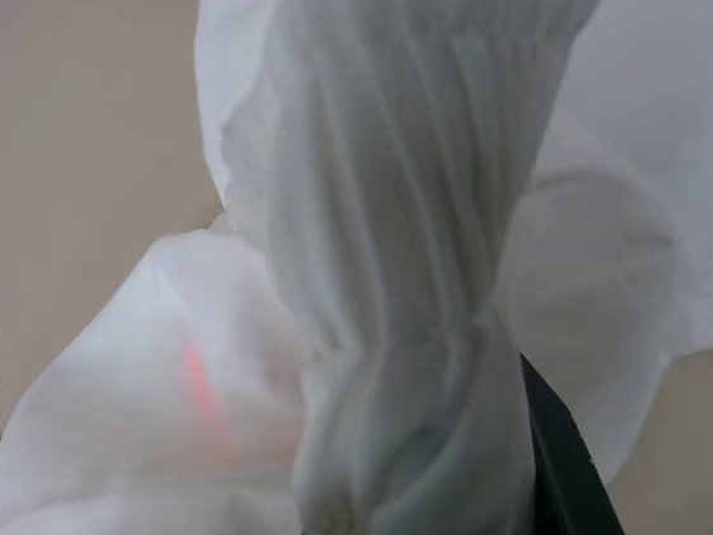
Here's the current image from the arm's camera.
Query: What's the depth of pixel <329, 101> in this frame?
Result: Somewhere near 61 millimeters.
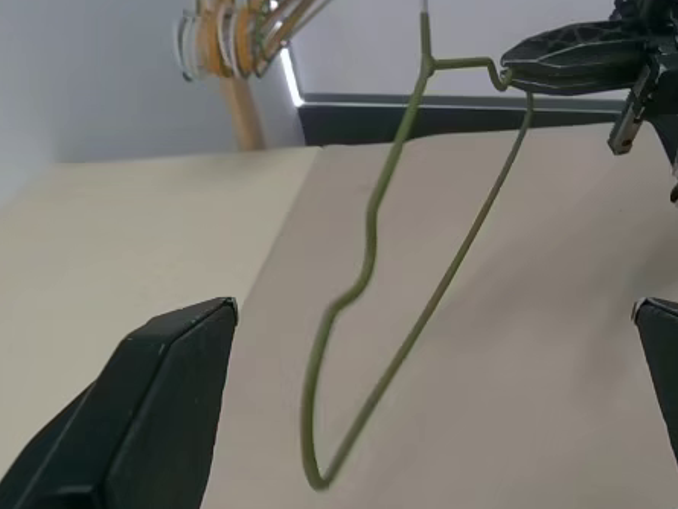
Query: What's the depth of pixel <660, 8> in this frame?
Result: Somewhere near 299 millimeters.
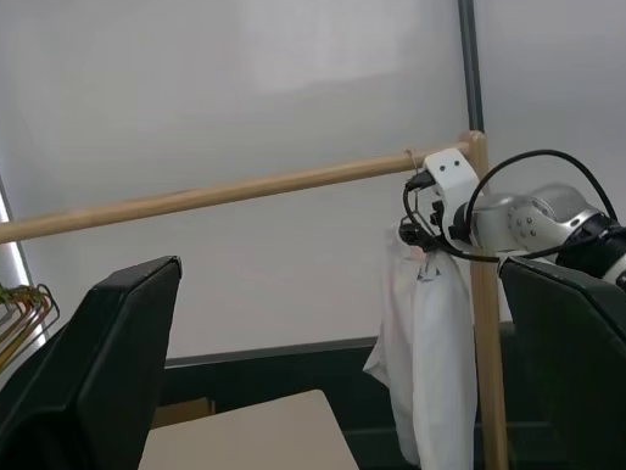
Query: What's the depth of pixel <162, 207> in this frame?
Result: Somewhere near 628 millimeters.
